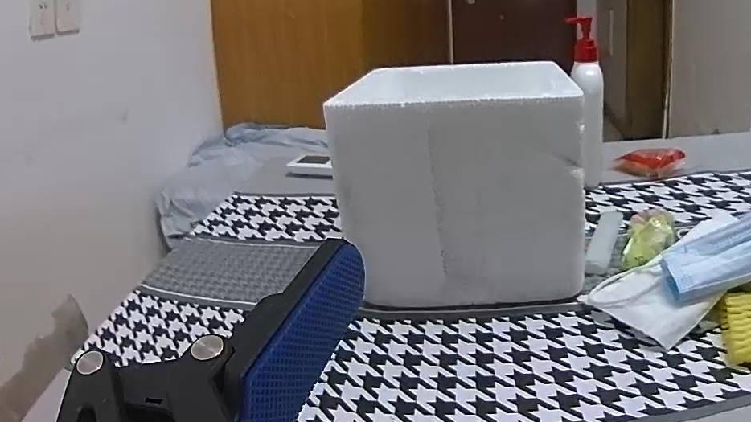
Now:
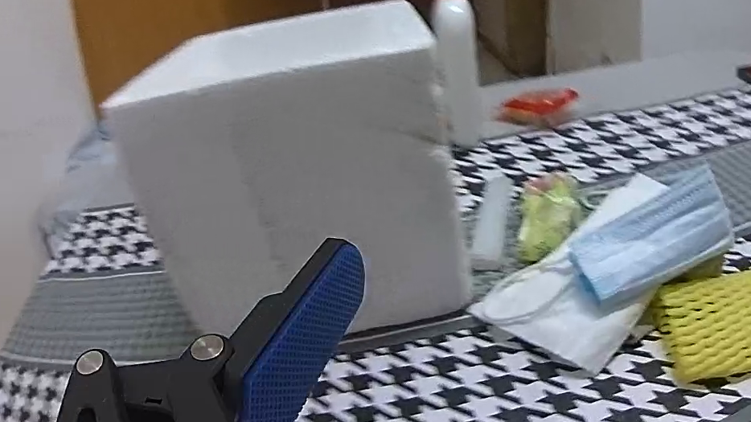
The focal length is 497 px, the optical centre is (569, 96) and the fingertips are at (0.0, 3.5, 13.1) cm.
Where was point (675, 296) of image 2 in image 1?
[736, 301]
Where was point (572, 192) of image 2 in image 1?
[670, 223]
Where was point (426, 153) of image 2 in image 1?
[569, 172]
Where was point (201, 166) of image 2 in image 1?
[396, 161]
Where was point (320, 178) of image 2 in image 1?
[487, 180]
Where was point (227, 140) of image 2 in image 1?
[425, 141]
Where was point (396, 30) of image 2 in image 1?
[552, 82]
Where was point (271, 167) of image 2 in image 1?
[452, 168]
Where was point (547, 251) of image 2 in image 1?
[644, 262]
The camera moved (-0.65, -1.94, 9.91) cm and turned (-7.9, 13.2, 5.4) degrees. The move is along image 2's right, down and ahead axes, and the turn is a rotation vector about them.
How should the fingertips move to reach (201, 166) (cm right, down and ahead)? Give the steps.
Match in image 1: (396, 161)
Lens distortion: too large to triangulate
Depth by eye ~ 18.4 cm
Right of the camera ~ -17.3 cm
Down from the camera ~ 3.3 cm
Offset = (right, down, depth) - fingertips = (-17.3, 3.3, 18.4) - (0.0, 3.5, 13.1) = (-17.3, -0.2, 5.3) cm
Between the fingers? no
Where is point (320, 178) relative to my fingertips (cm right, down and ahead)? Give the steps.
Match in image 1: (487, 180)
Lens distortion: too large to triangulate
Depth by eye ~ 21.2 cm
Right of the camera ~ -11.8 cm
Down from the camera ~ 3.9 cm
Offset = (right, down, depth) - fingertips = (-11.8, 3.9, 21.2) - (0.0, 3.5, 13.1) = (-11.8, 0.4, 8.1) cm
Between the fingers? no
